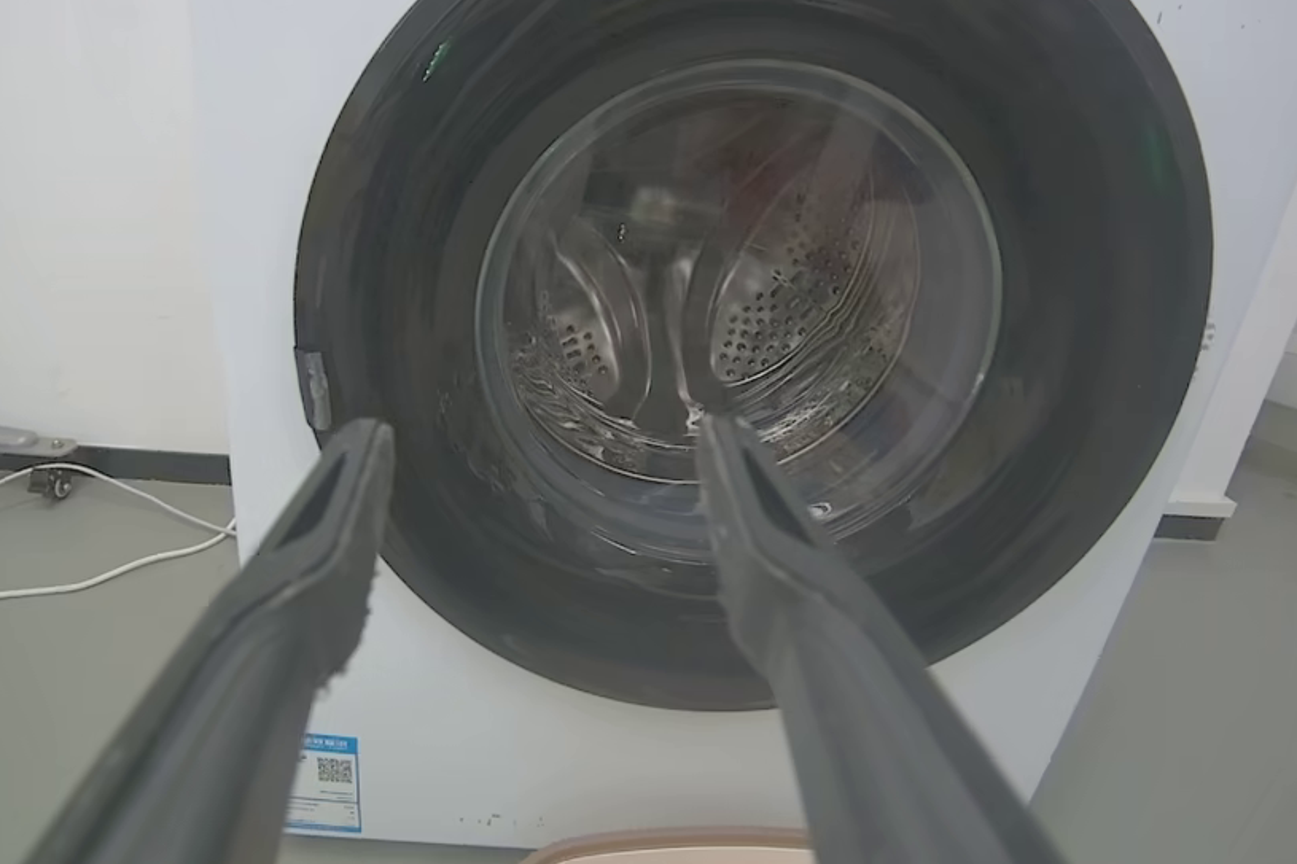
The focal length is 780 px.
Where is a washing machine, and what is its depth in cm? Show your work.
Pixel: (780, 134)
Endpoints: (222, 344), (1226, 344)
Span in the image = 1226 - 222 = 1004 px
Real span ≈ 59.0 cm
Depth = focal length * real span / span in the image = 780 * 59.0 / 1004 = 45.8 cm
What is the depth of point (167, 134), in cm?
96.2
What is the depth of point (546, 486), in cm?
51.4
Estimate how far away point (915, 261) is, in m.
0.468
